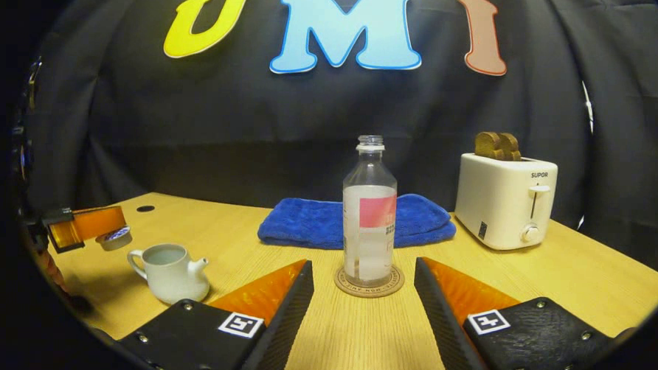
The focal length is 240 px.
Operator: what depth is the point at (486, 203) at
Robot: 32.0 cm
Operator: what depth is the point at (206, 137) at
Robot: 54.2 cm
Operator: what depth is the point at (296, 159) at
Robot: 53.2 cm
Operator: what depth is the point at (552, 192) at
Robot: 24.3 cm
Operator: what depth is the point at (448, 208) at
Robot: 52.7 cm
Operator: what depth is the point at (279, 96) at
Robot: 49.6 cm
